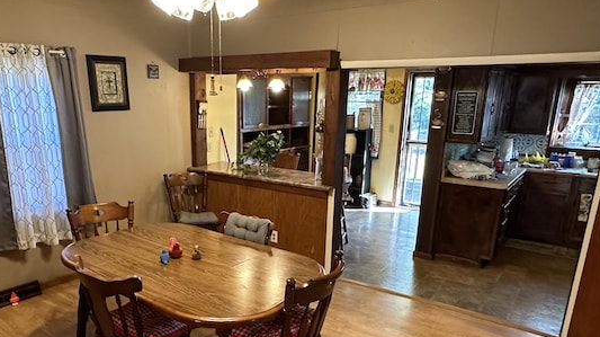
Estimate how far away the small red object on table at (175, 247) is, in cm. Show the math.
Edge pixels: (173, 237), (173, 259)
Real size ≈ 13.6 cm
Apparent size = 259 - 237 = 22 px
Focal length ≈ 440 px
Depth = focal length * real size / apparent size = 440 * 13.6 / 22 = 272.0 cm
